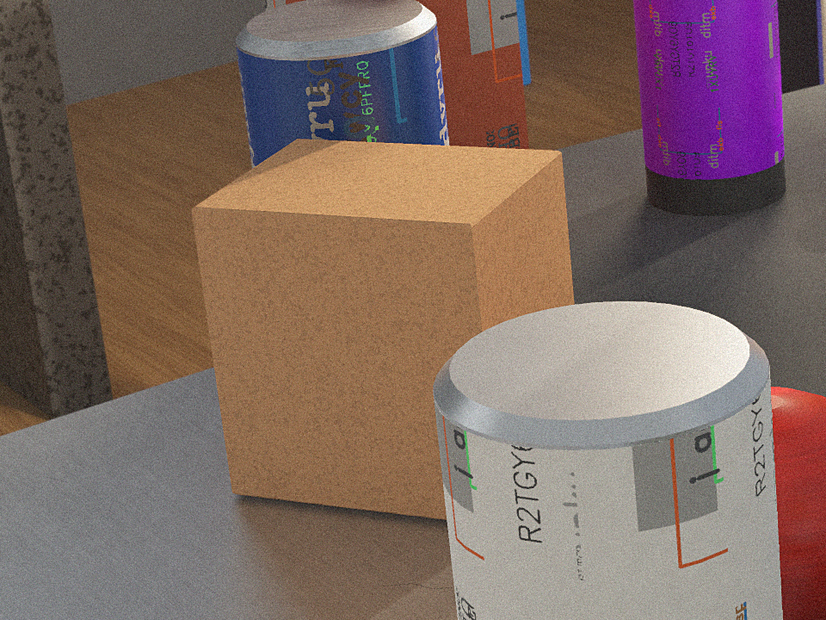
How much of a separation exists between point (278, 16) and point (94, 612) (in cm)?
21.9

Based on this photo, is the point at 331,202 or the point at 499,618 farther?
the point at 331,202

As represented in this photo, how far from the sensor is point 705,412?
1.627ft

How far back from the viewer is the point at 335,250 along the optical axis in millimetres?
682

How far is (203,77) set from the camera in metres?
4.397

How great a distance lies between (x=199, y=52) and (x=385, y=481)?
378.9cm

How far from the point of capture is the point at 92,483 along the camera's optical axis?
29.65 inches

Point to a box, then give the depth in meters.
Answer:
(366, 306), 0.684 meters

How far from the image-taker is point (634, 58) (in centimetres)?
422.3

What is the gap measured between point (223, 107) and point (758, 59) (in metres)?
3.340

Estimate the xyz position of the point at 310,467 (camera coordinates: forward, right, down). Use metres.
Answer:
(0.715, -0.031, 0.047)

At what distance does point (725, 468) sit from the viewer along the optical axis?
50.1 cm

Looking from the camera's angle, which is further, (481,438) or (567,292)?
(567,292)

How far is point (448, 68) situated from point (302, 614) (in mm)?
277

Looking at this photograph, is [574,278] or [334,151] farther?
[574,278]

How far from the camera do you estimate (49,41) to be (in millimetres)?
2824

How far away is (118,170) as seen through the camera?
3914 mm

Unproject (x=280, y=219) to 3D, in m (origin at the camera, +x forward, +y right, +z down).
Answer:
(0.686, -0.038, -0.026)
